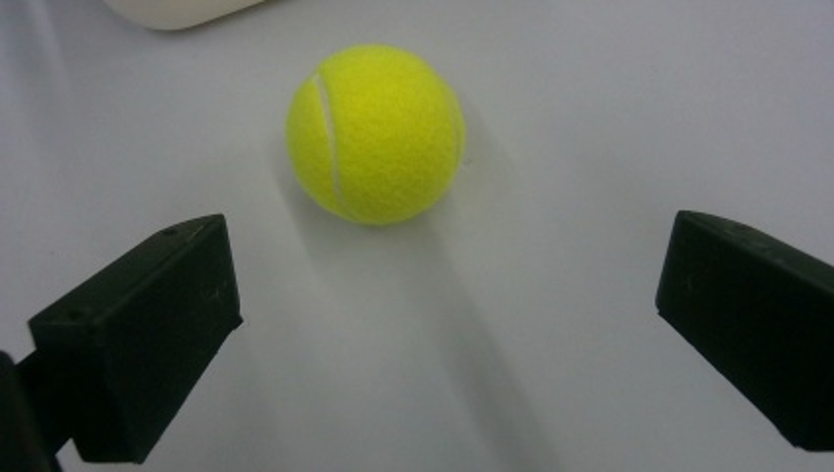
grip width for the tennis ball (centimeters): 6.3
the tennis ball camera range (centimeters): 13.6
